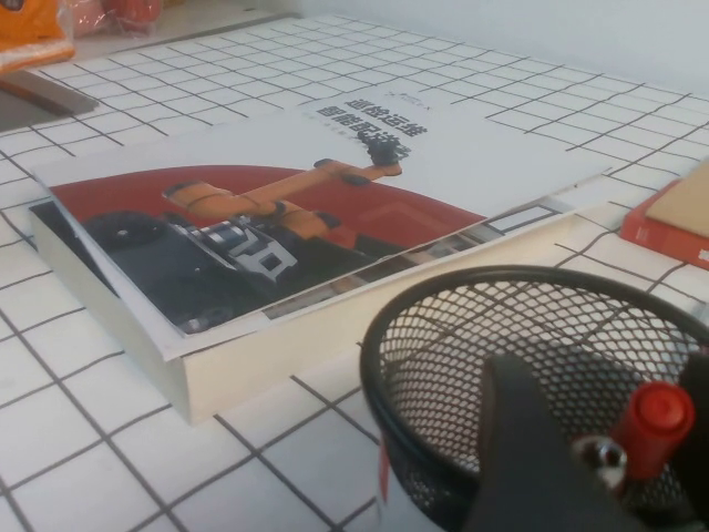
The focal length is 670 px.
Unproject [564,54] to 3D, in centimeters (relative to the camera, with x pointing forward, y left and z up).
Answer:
(77.7, -25.2, 25.2)

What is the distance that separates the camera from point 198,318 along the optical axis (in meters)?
0.280

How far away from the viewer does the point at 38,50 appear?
2.494 feet

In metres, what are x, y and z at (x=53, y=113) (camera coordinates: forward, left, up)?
(0.621, 0.268, 0.147)

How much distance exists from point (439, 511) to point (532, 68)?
2.338ft

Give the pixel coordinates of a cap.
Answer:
(654, 426)

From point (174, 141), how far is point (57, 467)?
0.249 metres

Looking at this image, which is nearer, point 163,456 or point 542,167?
point 163,456

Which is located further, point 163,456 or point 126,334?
point 126,334

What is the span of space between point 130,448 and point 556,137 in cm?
44.8

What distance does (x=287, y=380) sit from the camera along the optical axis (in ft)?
0.995

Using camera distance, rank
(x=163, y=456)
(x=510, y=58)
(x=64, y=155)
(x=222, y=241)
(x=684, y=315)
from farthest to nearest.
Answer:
1. (x=510, y=58)
2. (x=64, y=155)
3. (x=222, y=241)
4. (x=163, y=456)
5. (x=684, y=315)

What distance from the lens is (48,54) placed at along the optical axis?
769 millimetres

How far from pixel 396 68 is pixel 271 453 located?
59.3 cm

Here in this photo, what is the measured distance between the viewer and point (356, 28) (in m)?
0.952

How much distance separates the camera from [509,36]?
0.820 meters

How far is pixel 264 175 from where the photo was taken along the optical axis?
0.404 m

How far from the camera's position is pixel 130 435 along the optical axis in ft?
0.898
